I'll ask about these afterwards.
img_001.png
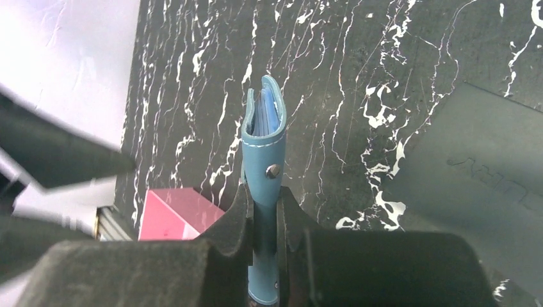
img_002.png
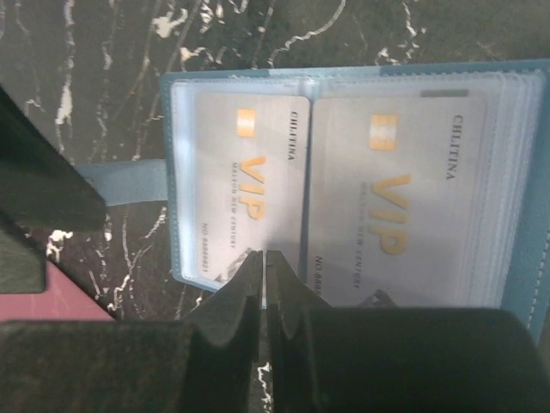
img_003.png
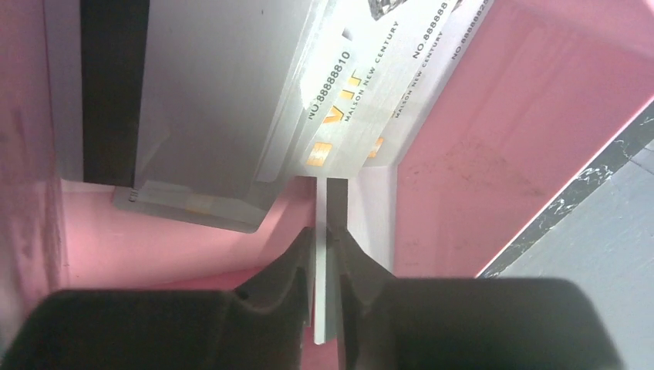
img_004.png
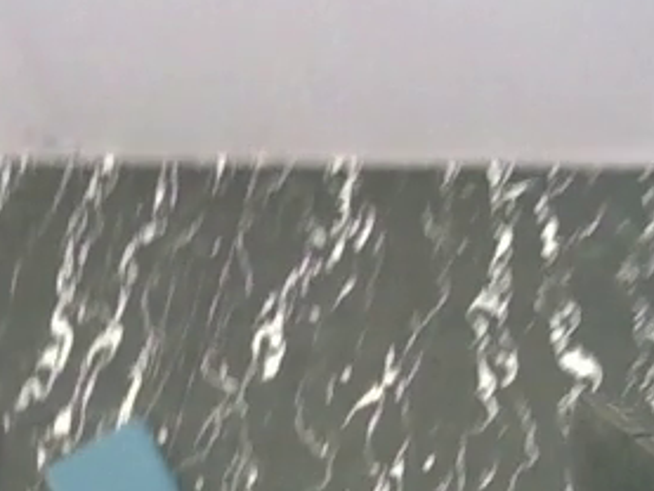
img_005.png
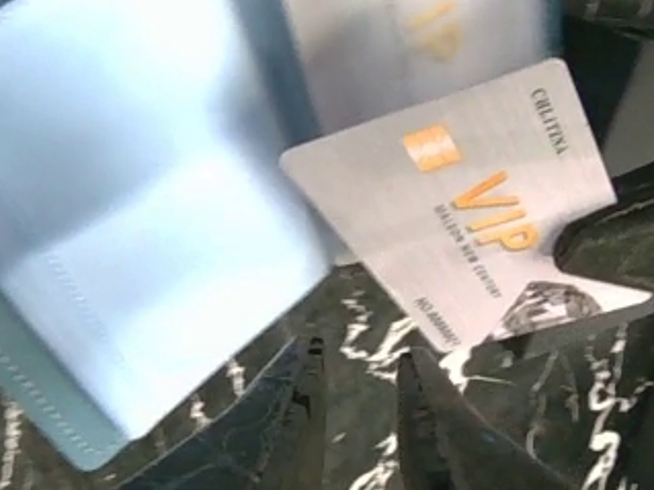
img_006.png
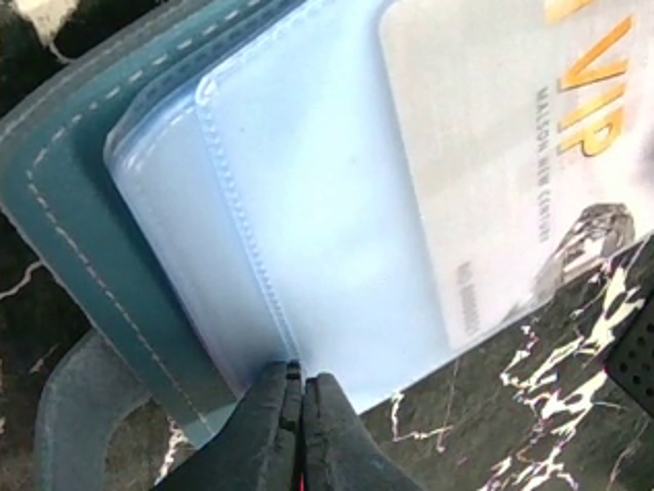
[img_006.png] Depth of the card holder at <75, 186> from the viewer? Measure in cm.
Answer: 9.8 cm
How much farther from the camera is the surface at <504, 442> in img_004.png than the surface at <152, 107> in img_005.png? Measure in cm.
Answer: 50.9 cm
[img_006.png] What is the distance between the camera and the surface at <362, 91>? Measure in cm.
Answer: 10.8 cm
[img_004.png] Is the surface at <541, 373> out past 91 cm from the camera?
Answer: no
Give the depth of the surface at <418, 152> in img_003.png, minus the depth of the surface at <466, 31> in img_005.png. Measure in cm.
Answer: -2.7 cm
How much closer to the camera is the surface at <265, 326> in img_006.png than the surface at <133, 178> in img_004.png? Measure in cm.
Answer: 74.9 cm
